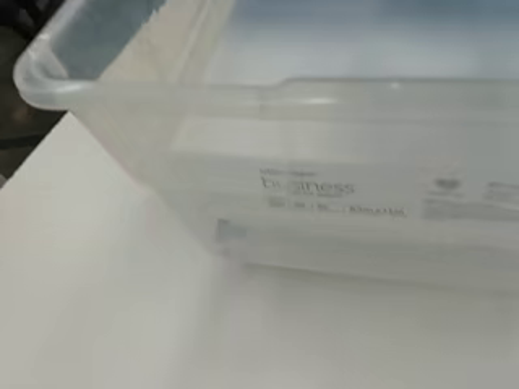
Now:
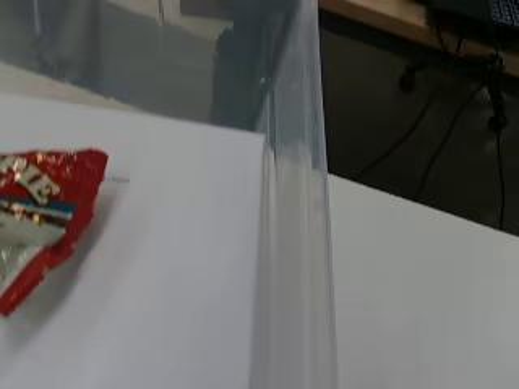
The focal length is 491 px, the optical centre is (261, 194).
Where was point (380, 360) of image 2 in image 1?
out of view
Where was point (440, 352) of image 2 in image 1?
out of view
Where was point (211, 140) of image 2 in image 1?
out of view
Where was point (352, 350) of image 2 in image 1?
out of view
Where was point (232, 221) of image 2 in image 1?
out of view
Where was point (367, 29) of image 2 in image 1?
out of view
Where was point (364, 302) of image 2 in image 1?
out of view
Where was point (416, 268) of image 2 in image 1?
out of view
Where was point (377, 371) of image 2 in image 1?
out of view
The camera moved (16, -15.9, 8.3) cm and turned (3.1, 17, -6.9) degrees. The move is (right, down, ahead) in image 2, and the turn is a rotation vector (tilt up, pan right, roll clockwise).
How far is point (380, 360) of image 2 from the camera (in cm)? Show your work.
Same point in image 1: out of view, so can't triangulate
Depth by eye ≈ 39.3 cm
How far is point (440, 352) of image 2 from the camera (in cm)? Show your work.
Same point in image 1: out of view, so can't triangulate
Depth by eye ≈ 40.4 cm
